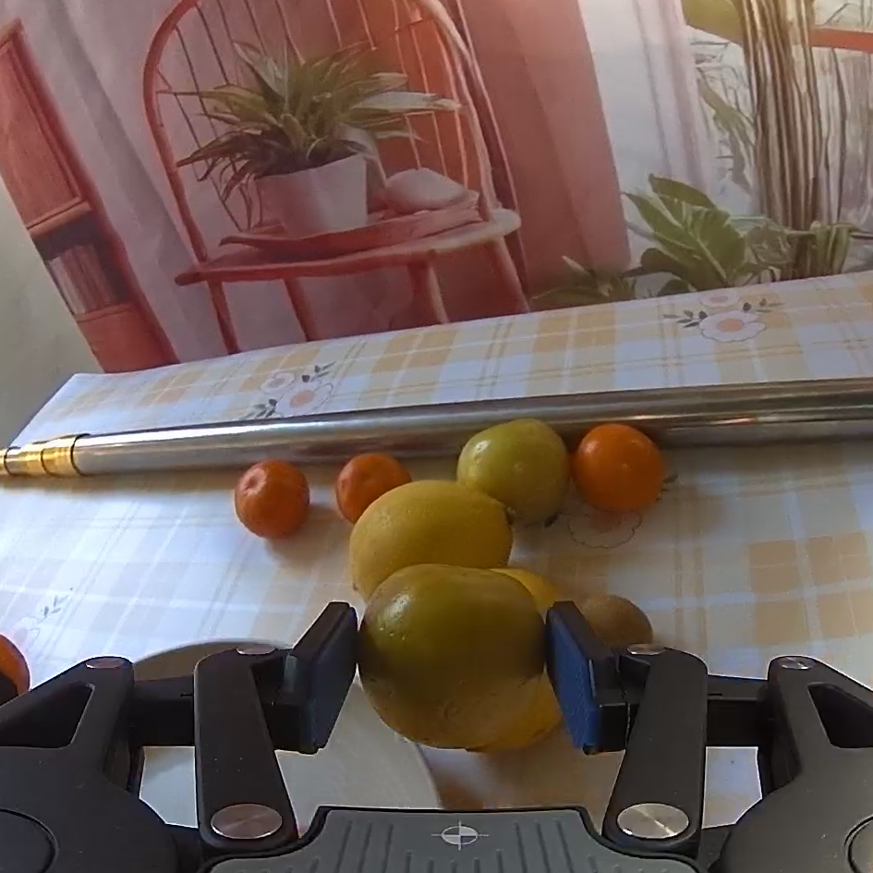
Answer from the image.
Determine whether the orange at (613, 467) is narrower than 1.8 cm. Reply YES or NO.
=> NO.
